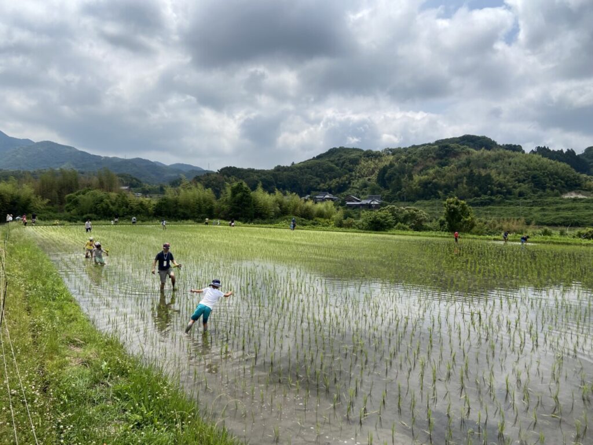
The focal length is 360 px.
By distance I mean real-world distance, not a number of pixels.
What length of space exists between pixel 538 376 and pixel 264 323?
5.02 metres

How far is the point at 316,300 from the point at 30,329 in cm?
640

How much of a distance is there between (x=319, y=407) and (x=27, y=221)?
53103 millimetres

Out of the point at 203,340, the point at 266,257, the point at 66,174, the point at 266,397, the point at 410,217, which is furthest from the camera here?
the point at 66,174

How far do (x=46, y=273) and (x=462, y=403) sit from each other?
39.8 feet

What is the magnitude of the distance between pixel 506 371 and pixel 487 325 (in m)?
2.41

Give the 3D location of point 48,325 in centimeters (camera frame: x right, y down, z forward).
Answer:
(-438, 182, 630)

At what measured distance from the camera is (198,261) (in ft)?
52.4

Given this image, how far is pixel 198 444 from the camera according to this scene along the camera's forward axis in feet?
11.8

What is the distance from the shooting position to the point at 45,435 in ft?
11.3

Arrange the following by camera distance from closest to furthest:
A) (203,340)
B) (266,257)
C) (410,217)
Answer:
(203,340) < (266,257) < (410,217)

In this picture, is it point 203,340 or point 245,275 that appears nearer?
point 203,340

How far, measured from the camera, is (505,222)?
155ft

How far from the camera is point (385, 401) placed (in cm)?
478

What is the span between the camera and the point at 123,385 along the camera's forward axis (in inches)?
182

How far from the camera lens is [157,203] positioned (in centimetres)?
5578

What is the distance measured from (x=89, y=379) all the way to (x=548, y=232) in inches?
1847

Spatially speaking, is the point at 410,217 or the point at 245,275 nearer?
the point at 245,275

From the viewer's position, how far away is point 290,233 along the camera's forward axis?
36.4m

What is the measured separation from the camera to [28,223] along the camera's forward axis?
137ft

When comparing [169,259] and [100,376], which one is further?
[169,259]

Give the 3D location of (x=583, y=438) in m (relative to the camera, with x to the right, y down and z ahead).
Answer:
(3.31, 2.49, 4.10)

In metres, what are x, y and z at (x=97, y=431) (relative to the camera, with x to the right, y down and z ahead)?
(-2.04, 2.15, 3.65)
